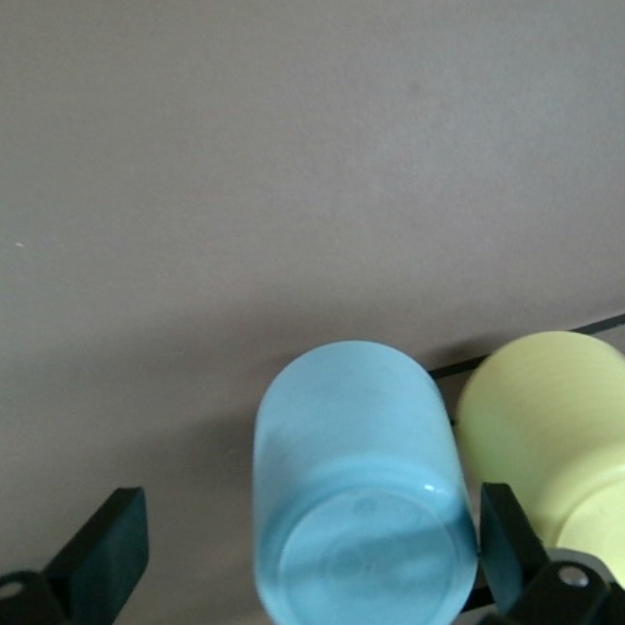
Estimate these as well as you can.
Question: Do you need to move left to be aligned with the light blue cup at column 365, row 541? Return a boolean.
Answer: false

